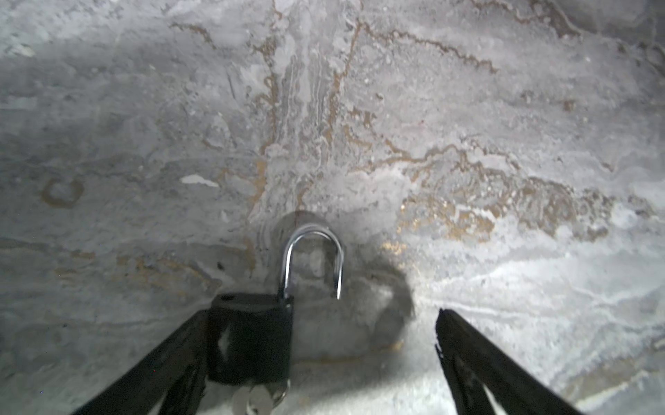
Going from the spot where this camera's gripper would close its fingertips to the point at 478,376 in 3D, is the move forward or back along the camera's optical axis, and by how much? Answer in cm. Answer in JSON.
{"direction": "back", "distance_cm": 2.2}

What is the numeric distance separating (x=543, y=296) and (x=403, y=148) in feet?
0.336

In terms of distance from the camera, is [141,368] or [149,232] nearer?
[141,368]

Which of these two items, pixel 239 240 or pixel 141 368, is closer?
pixel 141 368

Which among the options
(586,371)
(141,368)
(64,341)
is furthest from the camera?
(586,371)

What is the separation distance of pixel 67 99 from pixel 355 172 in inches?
4.76

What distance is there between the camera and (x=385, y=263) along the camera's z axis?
0.108 m

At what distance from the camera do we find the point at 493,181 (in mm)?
117

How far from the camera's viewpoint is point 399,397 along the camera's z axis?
108 millimetres

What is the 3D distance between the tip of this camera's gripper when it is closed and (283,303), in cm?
1.9

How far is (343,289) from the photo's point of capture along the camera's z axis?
106 mm

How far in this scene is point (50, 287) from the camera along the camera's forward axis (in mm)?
90

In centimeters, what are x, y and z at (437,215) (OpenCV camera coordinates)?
(5.3, 1.0, 11.2)

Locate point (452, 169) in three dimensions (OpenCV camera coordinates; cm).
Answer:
(6.1, -1.1, 11.4)

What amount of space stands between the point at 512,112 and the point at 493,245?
2.52 inches

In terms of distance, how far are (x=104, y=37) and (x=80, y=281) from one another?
0.304ft

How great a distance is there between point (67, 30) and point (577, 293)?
26.2 cm

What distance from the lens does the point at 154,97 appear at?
97mm

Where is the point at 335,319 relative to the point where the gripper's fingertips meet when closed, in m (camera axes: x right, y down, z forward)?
(0.004, 0.002, 0.011)

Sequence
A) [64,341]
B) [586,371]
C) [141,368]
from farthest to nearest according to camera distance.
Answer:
[586,371] → [64,341] → [141,368]

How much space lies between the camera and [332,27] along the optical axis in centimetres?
10.8

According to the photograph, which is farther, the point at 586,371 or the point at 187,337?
the point at 586,371

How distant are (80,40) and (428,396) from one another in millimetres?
210

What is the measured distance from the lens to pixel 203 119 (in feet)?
0.326

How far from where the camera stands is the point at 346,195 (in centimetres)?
10.7

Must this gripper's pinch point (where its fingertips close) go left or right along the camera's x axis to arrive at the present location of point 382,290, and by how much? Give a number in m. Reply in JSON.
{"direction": "right", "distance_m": 0.027}

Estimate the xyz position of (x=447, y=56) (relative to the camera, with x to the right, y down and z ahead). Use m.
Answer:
(0.060, -0.064, 0.115)
